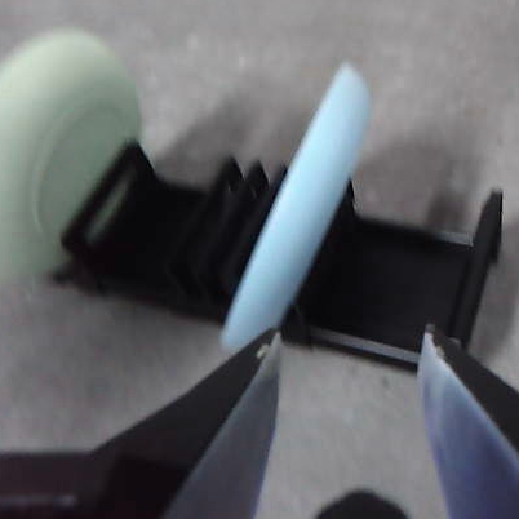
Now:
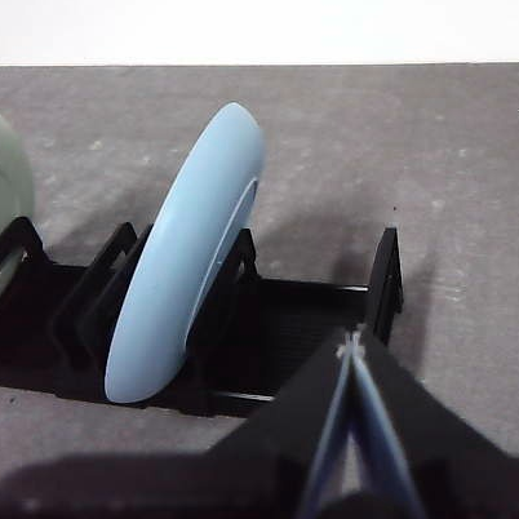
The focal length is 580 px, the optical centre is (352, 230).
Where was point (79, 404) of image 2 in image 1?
[192, 325]
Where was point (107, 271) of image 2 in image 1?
[215, 204]
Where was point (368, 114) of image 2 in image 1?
[478, 17]
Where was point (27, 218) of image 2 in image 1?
[137, 145]
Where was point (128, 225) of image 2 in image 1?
[233, 160]
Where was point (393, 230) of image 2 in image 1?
[498, 194]
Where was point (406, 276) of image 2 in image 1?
[505, 223]
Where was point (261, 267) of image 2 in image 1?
[357, 199]
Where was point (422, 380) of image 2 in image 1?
[513, 339]
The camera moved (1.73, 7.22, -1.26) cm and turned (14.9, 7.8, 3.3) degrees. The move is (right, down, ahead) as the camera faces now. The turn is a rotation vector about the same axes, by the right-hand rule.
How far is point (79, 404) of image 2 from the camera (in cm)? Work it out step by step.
Match in image 1: (192, 325)
Lens distortion: small
Corrected for the turn = (192, 325) rotated by (-14.9, -7.8, -3.3) degrees = (96, 514)
Disparity in y = 514 - 404 = 110 px
Pixels from centre = 514 - 230 = 284 px
Depth = (focal length · move down - pixels from centre · move ahead) / disparity = (580 · 7.22 - 284 · (-1.26)) / 110 = (4187.6 - (-357.84)) / 110 = 4545.44 / 110 = 41.3 cm
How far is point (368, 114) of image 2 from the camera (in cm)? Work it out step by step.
Match in image 1: (478, 17)
Lens distortion: small
Corrected for the turn = (478, 17) rotated by (-14.9, -7.8, -3.3) degrees = (385, 175)
Disparity in y = 175 - 114 = 61 px
Pixels from centre = 175 - 230 = -55 px
Depth = (focal length · move down - pixels from centre · move ahead) / disparity = (580 · 7.22 - (-55) · (-1.26)) / 61 = (4187.6 - 69.3) / 61 = 4118.3 / 61 = 67.5 cm
